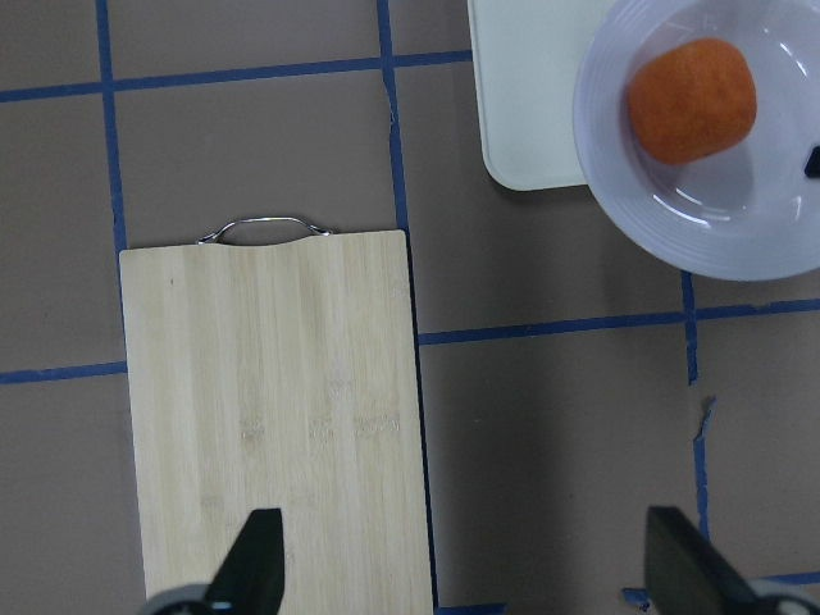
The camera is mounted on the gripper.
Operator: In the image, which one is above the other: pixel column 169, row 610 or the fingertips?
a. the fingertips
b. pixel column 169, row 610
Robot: a.
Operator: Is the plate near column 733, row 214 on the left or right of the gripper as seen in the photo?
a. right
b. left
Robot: a.
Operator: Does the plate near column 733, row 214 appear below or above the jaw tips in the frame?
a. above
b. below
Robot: a.
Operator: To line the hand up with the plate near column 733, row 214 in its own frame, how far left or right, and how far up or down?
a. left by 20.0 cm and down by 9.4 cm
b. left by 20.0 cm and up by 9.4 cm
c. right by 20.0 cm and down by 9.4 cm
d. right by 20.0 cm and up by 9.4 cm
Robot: d.
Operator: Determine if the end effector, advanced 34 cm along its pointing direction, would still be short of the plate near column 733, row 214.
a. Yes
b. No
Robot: b.
